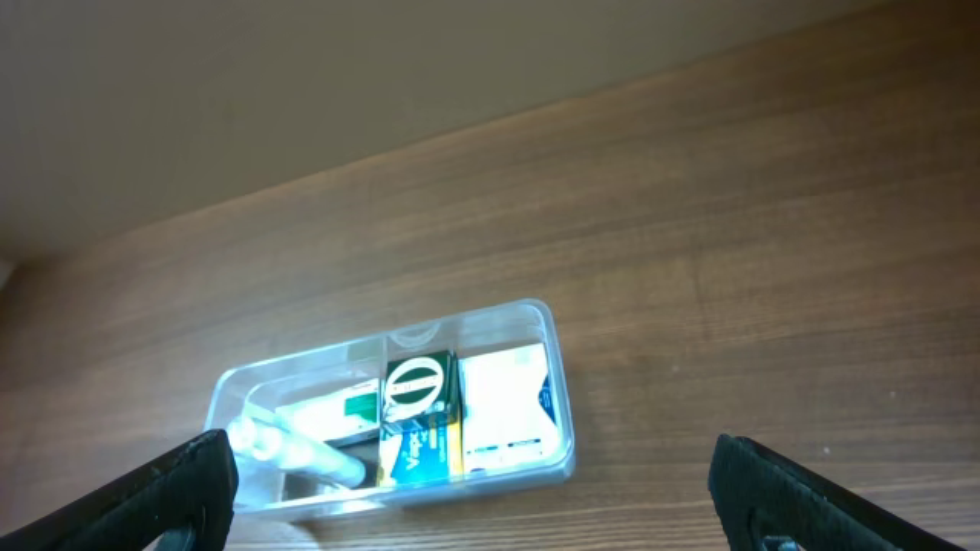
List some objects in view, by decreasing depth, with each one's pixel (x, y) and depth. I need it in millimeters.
1. clear plastic bin: [258, 389]; 477 mm
2. dark green box: [418, 391]; 425 mm
3. white box: [509, 403]; 416 mm
4. blue and yellow box: [435, 452]; 416 mm
5. white tube: [259, 440]; 377 mm

